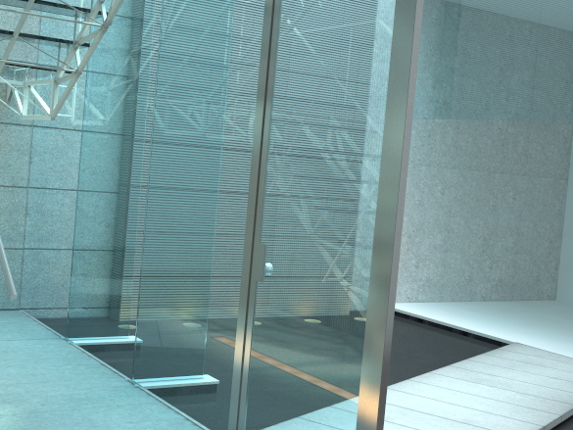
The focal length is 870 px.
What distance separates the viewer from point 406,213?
24.7ft

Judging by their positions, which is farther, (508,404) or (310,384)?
(508,404)

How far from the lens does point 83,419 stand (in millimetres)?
3538

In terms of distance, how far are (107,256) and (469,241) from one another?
14.3 ft

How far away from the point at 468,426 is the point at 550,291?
199 inches

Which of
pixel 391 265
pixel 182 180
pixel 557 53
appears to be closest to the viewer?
pixel 391 265

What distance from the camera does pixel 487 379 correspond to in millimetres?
4904

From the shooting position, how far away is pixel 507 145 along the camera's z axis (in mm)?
8113

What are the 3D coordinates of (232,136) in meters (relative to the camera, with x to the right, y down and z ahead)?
(-0.21, -0.31, 3.45)

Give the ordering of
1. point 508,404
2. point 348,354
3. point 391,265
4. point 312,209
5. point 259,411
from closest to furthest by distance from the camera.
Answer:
point 391,265 → point 348,354 → point 312,209 → point 259,411 → point 508,404

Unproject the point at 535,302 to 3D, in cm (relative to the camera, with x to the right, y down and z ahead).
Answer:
(240, 84, 840)

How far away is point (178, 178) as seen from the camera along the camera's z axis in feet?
12.6

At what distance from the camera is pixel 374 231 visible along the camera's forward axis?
8.78ft

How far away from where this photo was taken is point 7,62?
4267 mm

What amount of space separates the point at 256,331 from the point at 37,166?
111 inches

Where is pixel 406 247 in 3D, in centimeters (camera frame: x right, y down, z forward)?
(105, 28, 755)

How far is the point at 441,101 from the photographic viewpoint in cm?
689

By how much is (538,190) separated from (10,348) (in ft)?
18.1

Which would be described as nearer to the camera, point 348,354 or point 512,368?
point 348,354

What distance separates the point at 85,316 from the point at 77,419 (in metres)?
1.22

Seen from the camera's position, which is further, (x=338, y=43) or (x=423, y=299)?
(x=423, y=299)

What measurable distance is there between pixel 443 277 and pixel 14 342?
13.8 feet

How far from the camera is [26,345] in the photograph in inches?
187
